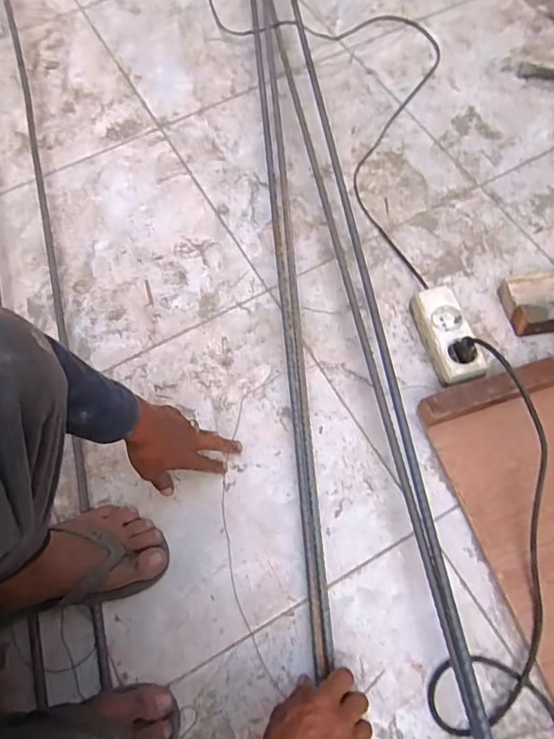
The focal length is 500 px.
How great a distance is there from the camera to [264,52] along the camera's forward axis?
3.167ft

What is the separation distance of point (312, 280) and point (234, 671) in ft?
1.754

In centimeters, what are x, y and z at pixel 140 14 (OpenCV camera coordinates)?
(-28.6, -73.8, 106.8)

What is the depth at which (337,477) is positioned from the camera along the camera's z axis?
25.51 inches

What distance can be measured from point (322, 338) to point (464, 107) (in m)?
0.540

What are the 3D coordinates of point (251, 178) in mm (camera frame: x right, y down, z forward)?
(-44, -320, 862)

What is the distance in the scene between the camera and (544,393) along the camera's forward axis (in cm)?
67.4

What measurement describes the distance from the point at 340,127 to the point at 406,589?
0.758 metres

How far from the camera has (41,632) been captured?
567 millimetres

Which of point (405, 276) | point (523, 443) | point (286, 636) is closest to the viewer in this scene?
point (286, 636)

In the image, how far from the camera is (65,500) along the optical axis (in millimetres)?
641

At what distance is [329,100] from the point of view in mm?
936

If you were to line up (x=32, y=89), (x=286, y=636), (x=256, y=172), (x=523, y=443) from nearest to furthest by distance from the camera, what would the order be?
(x=286, y=636) → (x=523, y=443) → (x=256, y=172) → (x=32, y=89)

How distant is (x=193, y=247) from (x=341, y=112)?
38.5 centimetres

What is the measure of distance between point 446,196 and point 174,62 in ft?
1.973

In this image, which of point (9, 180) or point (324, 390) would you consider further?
point (9, 180)

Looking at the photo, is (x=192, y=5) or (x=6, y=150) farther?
(x=192, y=5)

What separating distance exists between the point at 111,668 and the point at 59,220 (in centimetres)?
67.8

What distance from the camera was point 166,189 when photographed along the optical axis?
86.8 centimetres

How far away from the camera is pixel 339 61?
98.9 centimetres

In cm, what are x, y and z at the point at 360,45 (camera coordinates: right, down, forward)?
(16.2, -63.2, 100.8)

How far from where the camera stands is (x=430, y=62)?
98.1 cm

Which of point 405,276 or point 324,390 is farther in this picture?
point 405,276
